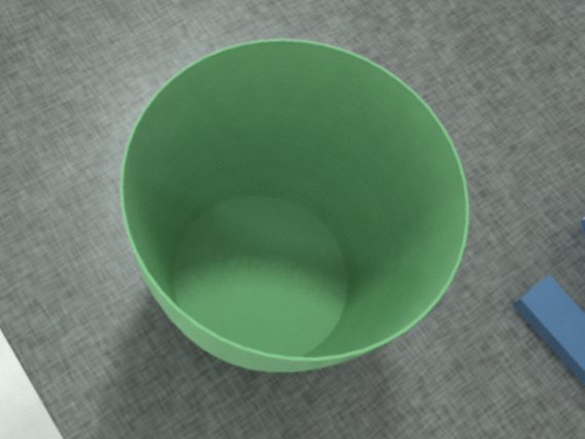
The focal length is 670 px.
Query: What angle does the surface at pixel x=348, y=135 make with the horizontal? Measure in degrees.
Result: 82°
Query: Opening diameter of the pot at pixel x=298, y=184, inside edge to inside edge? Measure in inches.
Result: 6.9 in
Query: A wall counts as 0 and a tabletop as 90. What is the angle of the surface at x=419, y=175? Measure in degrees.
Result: 6°
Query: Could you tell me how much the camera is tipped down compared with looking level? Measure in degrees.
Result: 66°
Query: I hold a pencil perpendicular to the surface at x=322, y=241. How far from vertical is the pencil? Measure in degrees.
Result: 0°
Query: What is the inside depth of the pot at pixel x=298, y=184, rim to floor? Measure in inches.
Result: 6.0 in
